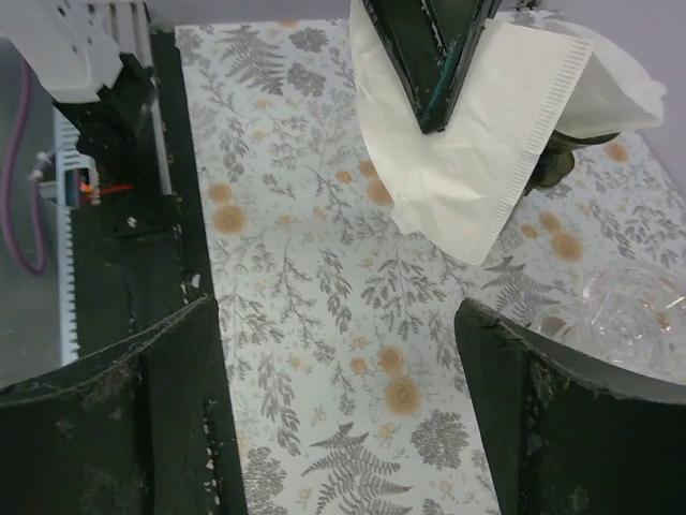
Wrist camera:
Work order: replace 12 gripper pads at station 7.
What's the range from the camera to the spot at pixel column 211, row 28?
=> About 653 millimetres.
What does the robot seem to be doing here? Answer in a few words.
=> Handling a white paper item
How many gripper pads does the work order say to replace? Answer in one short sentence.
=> The work order says to replace 12 gripper pads.
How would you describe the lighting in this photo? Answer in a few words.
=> Dim and fairly even
What distance separates the filter @ column 488, row 141 from the camera?
=> About 204 millimetres.
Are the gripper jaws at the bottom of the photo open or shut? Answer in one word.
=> Open
